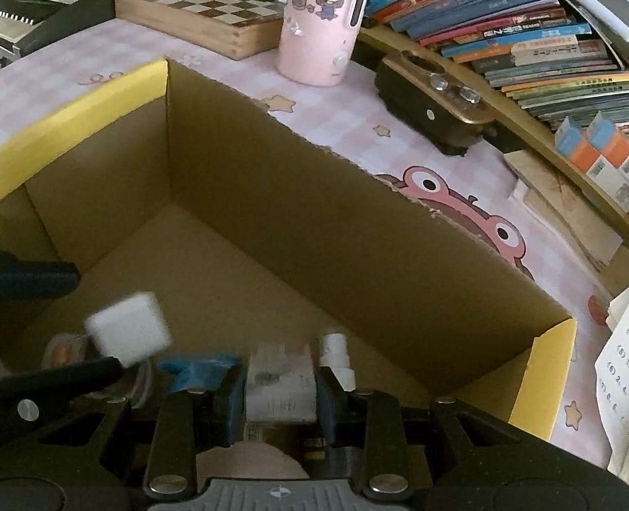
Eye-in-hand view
Which of these is closer to the viewer: the surface at (49, 146) or the surface at (404, 143)? -> The surface at (49, 146).
Which sits closer to the camera, the surface at (172, 26) or the surface at (19, 313), in this frame? -> The surface at (19, 313).
Which one is more in the foreground, the surface at (571, 194) or the surface at (226, 211)? -> The surface at (226, 211).
So how far is the surface at (19, 313) from the surface at (571, 194)? -> Approximately 22.8 inches.
What's the depth of the surface at (508, 264) in this frame? -> Approximately 5.4 inches.
